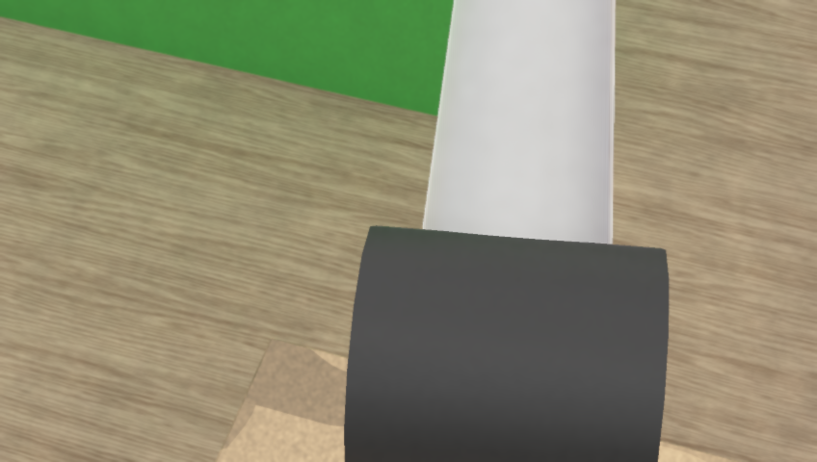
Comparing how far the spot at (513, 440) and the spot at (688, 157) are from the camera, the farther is the spot at (688, 157).
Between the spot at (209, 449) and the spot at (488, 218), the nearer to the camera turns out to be the spot at (488, 218).
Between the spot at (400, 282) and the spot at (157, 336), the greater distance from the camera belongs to the spot at (157, 336).
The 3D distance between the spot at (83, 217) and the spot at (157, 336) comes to 22 centimeters.
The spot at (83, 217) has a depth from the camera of 194 centimeters.
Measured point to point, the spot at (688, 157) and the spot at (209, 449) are 75 centimeters apart.
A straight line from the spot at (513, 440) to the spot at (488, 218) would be 8 centimeters long.
